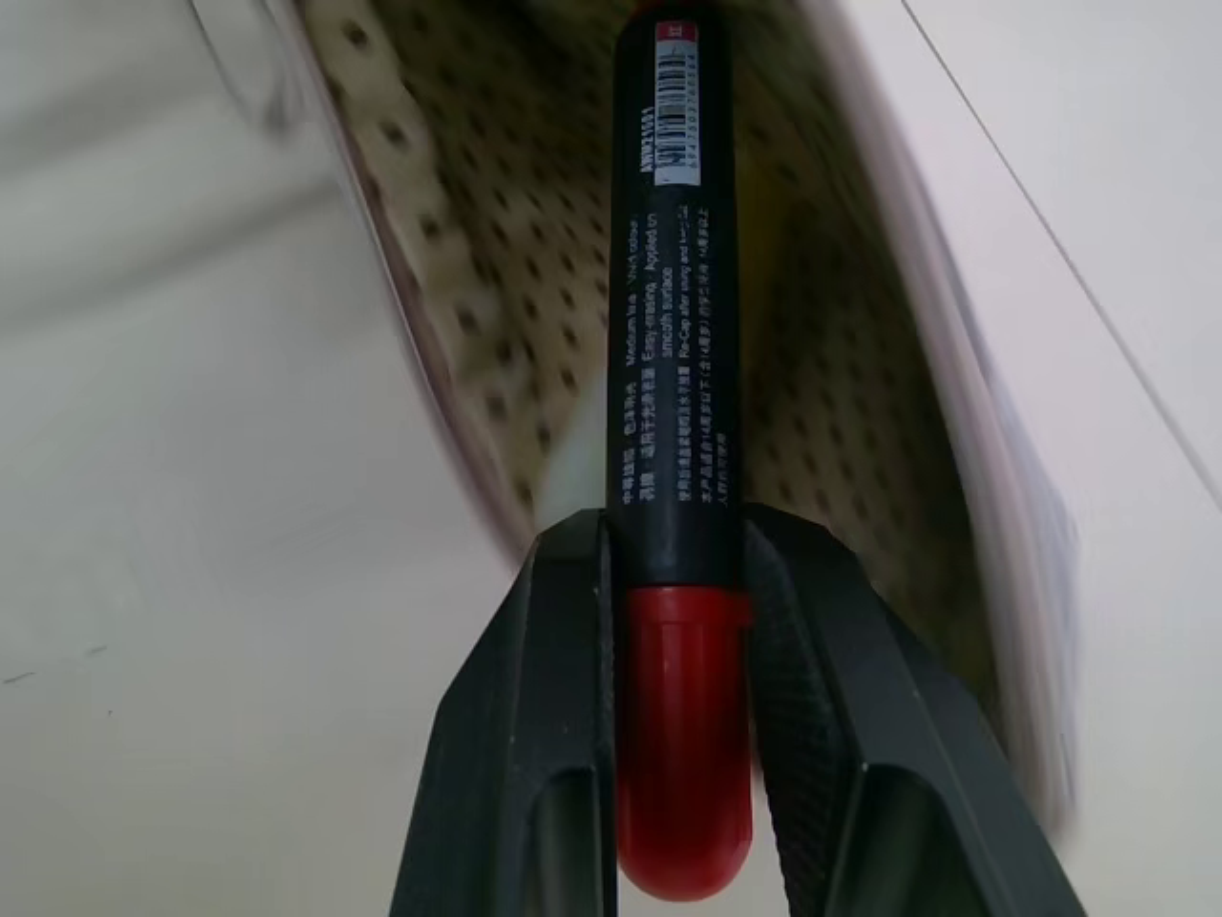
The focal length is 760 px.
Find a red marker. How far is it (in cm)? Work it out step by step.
Location: (673, 352)
Edge pixels: (610, 452), (737, 449)
Apparent size = sqrt((737 - 610)^2 + (452 - 449)^2) = 127 px
Actual size: about 1.6 cm
Depth = focal length * actual size / apparent size = 760 * 1.6 / 127 = 9.6 cm
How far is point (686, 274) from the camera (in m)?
0.10
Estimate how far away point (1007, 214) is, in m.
0.23
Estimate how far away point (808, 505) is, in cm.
12.0
